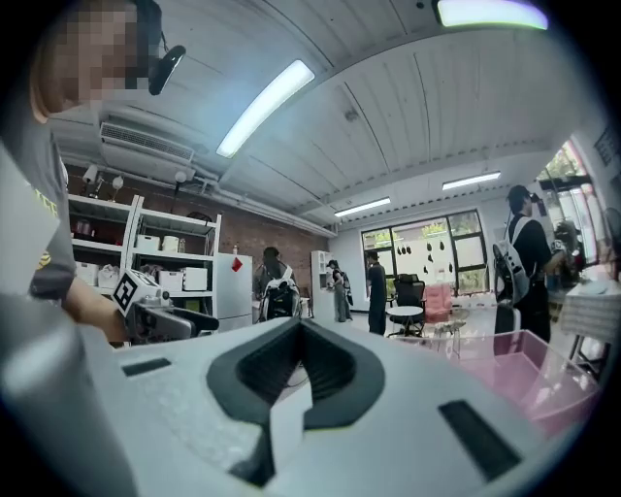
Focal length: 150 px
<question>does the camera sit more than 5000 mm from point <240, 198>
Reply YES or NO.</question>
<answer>NO</answer>
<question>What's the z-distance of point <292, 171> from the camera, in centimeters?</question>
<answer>About 228.4 cm.</answer>
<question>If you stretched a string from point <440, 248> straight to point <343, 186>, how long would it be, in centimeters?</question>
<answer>Straight line: 320.2 cm.</answer>
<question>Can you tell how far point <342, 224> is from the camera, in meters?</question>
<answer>Depth: 4.777 m.</answer>
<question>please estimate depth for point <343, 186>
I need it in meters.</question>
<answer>I'd say 2.756 m.</answer>
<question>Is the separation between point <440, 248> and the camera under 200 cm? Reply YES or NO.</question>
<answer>NO</answer>
